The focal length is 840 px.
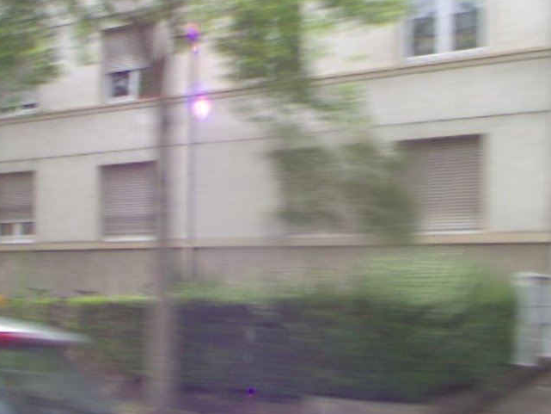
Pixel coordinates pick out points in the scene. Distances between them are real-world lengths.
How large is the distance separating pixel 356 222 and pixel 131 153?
565 cm

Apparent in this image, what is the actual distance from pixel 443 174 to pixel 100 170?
795 centimetres

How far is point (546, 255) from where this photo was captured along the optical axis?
14.4 meters

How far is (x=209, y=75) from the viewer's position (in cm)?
1801

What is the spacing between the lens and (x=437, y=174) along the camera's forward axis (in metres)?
15.6

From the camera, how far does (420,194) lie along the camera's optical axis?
15761 mm

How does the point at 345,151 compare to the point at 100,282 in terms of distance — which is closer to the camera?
the point at 345,151

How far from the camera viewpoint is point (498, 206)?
14872mm

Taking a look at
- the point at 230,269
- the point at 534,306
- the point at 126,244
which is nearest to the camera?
the point at 534,306

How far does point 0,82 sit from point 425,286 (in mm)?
5142

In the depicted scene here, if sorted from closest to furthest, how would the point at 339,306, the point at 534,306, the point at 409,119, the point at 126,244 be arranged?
the point at 339,306 → the point at 534,306 → the point at 409,119 → the point at 126,244

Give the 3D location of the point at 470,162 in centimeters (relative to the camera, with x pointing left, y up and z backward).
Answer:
(-346, 75, -1539)

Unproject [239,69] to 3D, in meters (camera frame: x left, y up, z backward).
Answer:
(0.36, 1.27, -8.19)

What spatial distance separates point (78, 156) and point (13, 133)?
2232 mm

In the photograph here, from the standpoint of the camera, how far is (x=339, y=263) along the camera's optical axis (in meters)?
16.2

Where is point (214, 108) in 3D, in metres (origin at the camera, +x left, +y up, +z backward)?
(1.31, 1.99, -17.83)

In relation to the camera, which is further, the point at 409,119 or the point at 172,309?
the point at 409,119

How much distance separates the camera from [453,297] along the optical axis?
850cm

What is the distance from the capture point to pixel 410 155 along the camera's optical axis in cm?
1593

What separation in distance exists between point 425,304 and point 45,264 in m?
13.6

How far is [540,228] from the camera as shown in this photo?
14514mm

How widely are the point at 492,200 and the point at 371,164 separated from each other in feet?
7.67

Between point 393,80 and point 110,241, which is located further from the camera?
point 110,241
